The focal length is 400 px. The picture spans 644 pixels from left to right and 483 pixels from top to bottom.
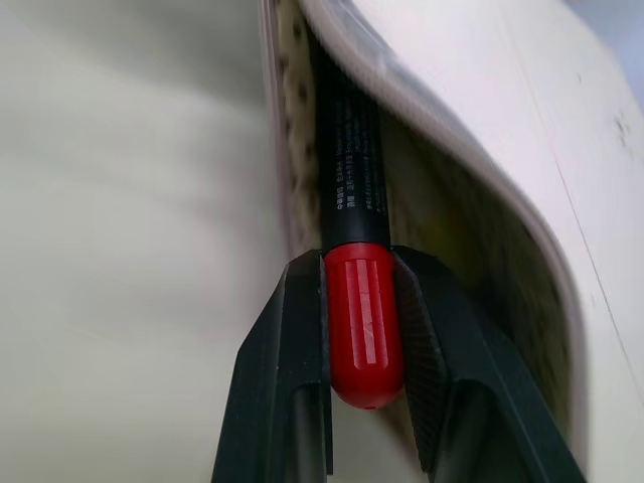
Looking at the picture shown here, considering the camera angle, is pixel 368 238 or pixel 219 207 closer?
pixel 368 238

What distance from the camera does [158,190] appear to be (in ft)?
0.403

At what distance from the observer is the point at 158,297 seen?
4.35 inches

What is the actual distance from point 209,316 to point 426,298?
0.224 ft

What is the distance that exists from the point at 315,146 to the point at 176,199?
49mm

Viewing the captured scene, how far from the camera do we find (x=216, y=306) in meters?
0.118

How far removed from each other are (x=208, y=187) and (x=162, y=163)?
1.6 centimetres

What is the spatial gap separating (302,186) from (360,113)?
25 millimetres

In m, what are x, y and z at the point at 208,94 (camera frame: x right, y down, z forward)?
(-0.040, -0.054, 0.148)

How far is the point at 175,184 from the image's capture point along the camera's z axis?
127 mm

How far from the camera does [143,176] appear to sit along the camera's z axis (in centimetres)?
12.2

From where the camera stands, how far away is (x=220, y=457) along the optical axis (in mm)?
51

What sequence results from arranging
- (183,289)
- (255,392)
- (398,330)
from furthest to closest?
(183,289), (398,330), (255,392)

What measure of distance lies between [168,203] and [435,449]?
99 millimetres

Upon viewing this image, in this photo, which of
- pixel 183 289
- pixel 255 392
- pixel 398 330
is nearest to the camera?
pixel 255 392

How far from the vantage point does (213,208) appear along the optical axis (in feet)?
0.429

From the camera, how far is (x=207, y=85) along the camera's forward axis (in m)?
0.149

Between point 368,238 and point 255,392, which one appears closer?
point 255,392

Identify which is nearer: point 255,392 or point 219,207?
point 255,392

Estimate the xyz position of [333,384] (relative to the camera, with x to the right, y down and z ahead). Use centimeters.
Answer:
(0.3, 2.8, 7.5)

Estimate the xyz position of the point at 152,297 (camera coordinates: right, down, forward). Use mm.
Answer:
(-45, 16, 110)

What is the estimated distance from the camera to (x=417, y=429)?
6.9cm

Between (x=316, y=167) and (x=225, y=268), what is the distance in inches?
1.72
